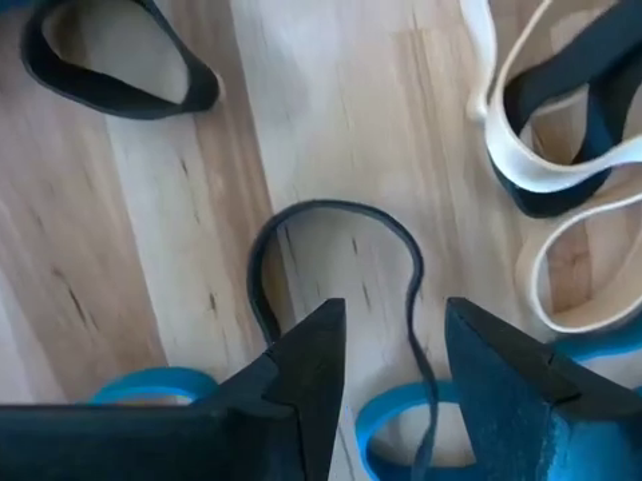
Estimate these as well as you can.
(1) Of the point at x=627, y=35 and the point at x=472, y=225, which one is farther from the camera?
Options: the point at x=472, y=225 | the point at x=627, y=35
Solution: the point at x=472, y=225
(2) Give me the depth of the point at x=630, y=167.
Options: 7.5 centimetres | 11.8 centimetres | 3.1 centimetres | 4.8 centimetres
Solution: 11.8 centimetres
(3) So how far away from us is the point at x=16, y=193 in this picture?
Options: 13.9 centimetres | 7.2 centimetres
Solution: 13.9 centimetres
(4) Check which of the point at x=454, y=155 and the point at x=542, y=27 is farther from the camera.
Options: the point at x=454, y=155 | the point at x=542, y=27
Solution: the point at x=454, y=155
